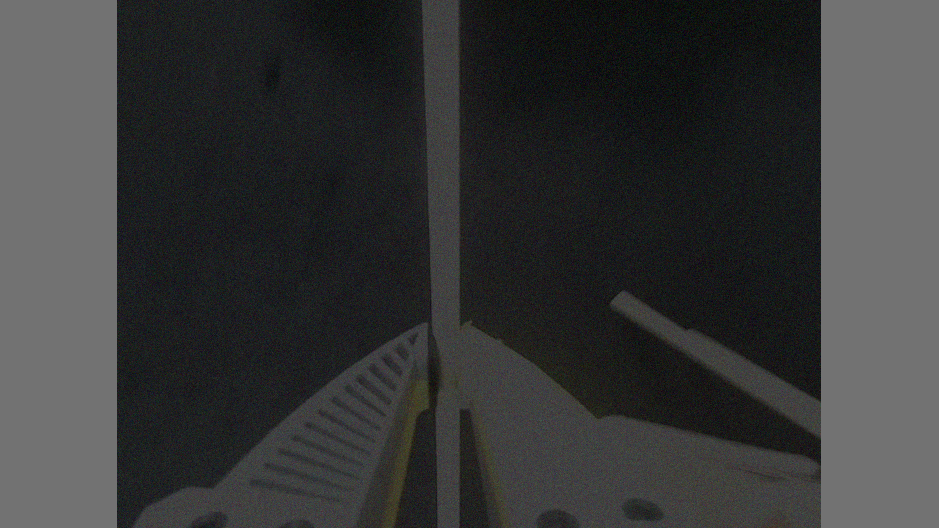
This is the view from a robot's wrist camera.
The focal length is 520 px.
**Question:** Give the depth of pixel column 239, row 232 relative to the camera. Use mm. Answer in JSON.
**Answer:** {"estimate_mm": 344}

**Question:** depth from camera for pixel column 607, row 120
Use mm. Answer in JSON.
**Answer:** {"estimate_mm": 371}

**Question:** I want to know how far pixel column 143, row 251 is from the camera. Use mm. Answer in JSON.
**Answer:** {"estimate_mm": 337}

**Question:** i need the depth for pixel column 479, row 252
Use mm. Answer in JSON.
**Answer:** {"estimate_mm": 353}

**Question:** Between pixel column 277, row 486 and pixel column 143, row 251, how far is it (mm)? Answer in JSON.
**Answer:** {"estimate_mm": 313}

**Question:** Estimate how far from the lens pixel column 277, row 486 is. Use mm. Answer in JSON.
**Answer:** {"estimate_mm": 83}

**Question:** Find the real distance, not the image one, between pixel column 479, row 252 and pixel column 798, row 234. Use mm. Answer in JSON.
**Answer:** {"estimate_mm": 221}

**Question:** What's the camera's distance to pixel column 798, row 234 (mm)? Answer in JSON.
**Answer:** {"estimate_mm": 361}

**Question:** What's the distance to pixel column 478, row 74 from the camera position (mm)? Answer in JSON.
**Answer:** {"estimate_mm": 375}

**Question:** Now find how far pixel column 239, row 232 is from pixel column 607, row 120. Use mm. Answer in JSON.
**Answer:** {"estimate_mm": 262}

